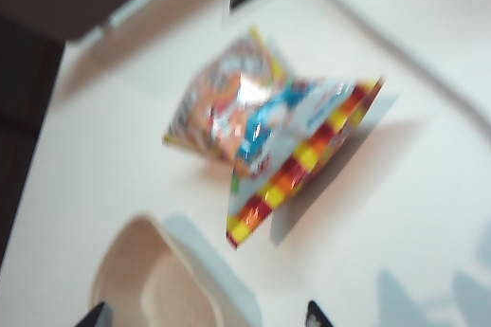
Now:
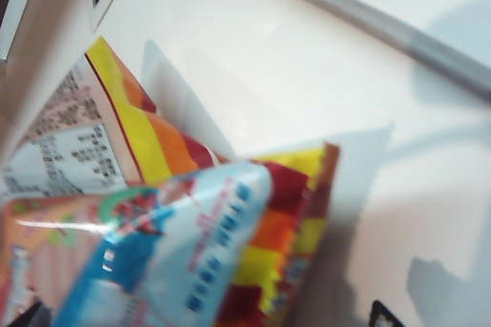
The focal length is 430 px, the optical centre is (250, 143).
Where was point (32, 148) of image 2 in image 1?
[236, 59]
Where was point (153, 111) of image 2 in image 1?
[278, 69]
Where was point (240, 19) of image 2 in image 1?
[335, 42]
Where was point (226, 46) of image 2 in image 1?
[322, 53]
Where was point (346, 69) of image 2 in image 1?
[382, 73]
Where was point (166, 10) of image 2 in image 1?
[287, 28]
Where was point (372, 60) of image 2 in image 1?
[395, 71]
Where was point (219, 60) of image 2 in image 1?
[316, 58]
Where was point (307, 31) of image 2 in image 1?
[369, 54]
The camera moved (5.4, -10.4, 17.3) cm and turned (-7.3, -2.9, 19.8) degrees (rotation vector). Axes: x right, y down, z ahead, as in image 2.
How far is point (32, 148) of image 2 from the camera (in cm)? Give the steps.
Same point in image 1: (236, 59)
Lens distortion: small
Corrected for the turn = (236, 59) rotated by (7.3, 2.9, -19.8) degrees = (219, 8)
Shift in x = 219 - 32 = 187 px
Pixels from centre = 219 - 250 = -31 px
Depth = (focal length × move right - pixels from centre × move ahead) / shift = (430 × 5.4 - (-31) × 17.3) / 187 = (2322 - (-536.3)) / 187 = 2858.3 / 187 = 15.3 cm
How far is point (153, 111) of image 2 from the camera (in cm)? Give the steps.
Same point in image 1: (278, 69)
Lens distortion: small
Corrected for the turn = (278, 69) rotated by (7.3, 2.9, -19.8) degrees = (263, 3)
Shift in x = 263 - 153 = 110 px
Pixels from centre = 263 - 250 = 13 px
Depth = (focal length × move right - pixels from centre × move ahead) / shift = (430 × 5.4 - 13 × 17.3) / 110 = (2322 - 224.9) / 110 = 2097.1 / 110 = 19.1 cm
